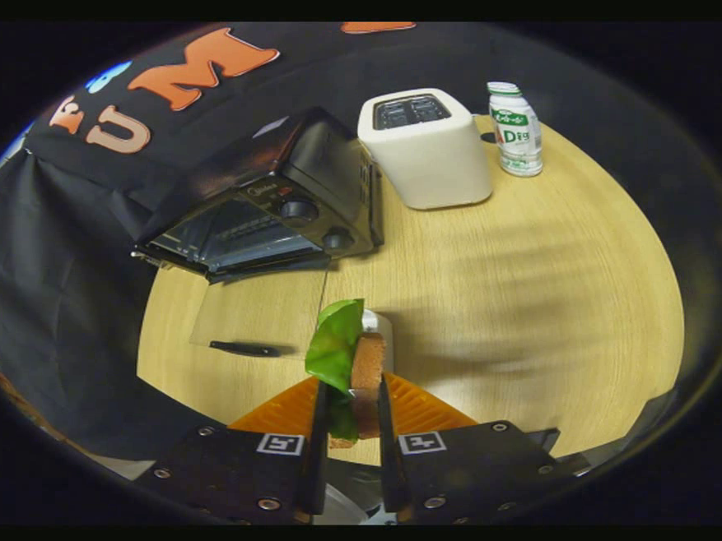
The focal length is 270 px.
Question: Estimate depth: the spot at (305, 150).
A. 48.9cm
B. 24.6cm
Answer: B.

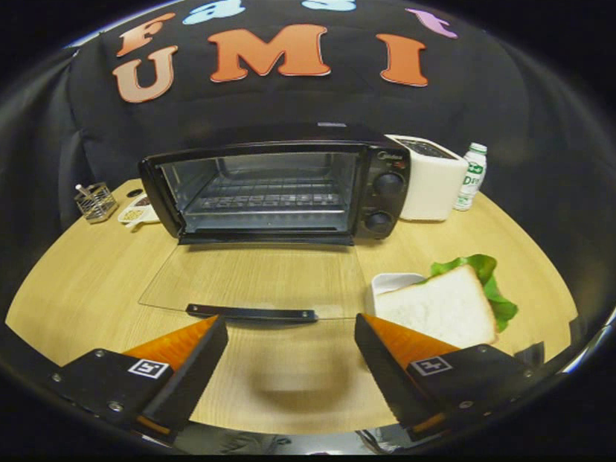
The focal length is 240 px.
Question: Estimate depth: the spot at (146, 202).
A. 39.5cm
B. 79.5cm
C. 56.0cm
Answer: C.

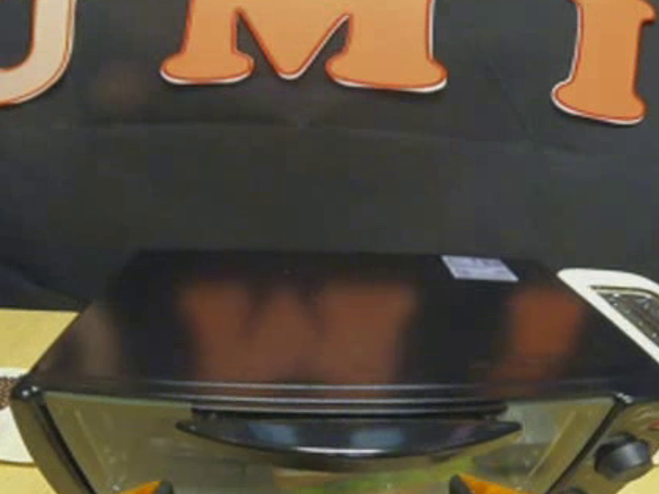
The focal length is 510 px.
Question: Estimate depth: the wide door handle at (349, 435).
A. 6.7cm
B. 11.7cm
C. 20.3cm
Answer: C.

